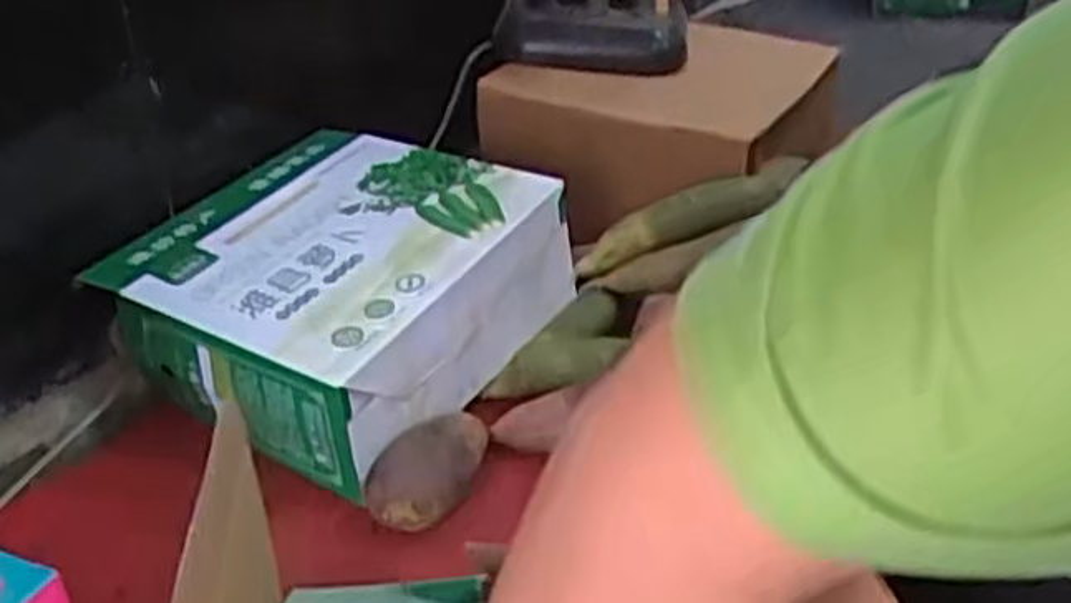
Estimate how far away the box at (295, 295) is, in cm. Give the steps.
Endpoints: (256, 448), (549, 175)
Real size: about 39.5 cm
Size in the image = sqrt((549 - 256)^2 + (448 - 175)^2) = 400 px
Focal length: about 1120 px
Depth = focal length * real size / size in the image = 1120 * 39.5 / 400 = 110.6 cm
